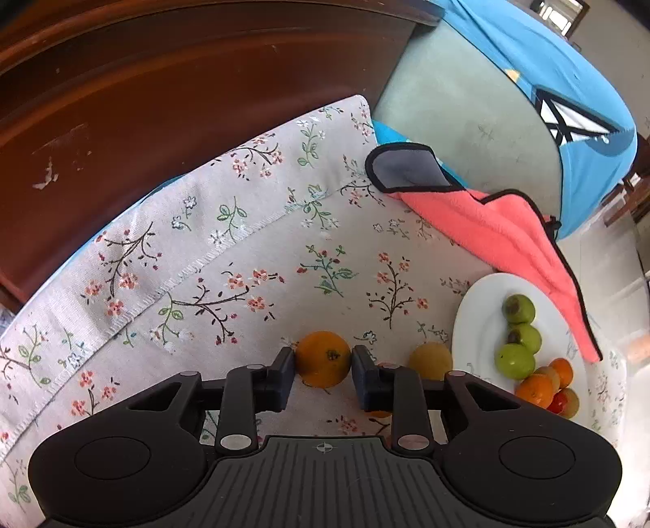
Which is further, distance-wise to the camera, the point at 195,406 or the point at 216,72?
the point at 216,72

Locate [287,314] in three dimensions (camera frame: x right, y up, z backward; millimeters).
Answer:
(-24, -21, -186)

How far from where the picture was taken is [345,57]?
220 millimetres

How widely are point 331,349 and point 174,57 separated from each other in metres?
0.170

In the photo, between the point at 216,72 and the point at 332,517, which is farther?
the point at 216,72

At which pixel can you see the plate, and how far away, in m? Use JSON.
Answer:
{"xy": [475, 325], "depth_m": 0.217}

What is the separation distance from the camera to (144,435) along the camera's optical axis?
56 millimetres

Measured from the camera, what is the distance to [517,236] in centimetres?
26.2

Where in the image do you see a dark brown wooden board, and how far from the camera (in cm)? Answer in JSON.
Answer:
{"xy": [162, 101], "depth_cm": 12.7}

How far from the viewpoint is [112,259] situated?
0.477ft

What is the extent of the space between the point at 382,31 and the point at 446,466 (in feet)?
1.082

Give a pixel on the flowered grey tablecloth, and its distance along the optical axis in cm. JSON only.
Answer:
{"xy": [260, 260], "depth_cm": 20.0}

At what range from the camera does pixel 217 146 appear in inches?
7.57

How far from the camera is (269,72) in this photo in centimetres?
17.2

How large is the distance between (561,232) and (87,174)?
477 millimetres

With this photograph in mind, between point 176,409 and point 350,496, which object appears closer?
point 350,496

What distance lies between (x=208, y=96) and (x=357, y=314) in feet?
0.558

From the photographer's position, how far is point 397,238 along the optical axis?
0.812 feet

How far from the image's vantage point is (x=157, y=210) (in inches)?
6.32

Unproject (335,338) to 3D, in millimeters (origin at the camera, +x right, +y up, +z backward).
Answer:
(5, -28, -148)
